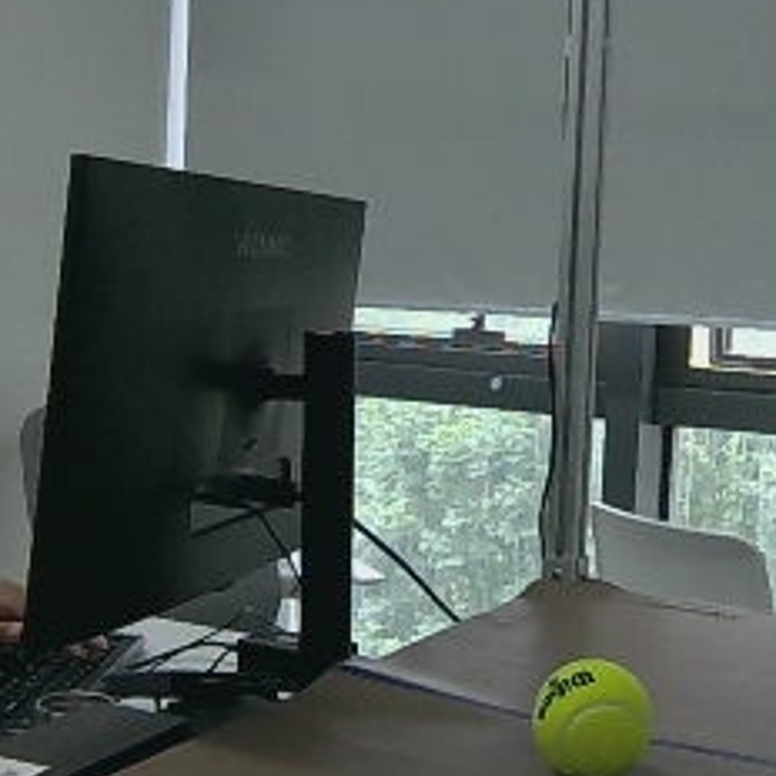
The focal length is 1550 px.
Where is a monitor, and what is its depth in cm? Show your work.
Location: (199, 362)
Opposite edges: (188, 612), (231, 183)
Span in pixels = √((231 − 188)² + (612 − 183)²) = 431 px
Actual span ≈ 32.0 cm
Depth = focal length × actual span / span in pixels = 1550 × 32.0 / 431 = 115.1 cm
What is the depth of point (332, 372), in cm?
118.3
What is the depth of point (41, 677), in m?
1.31
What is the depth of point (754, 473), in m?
2.79
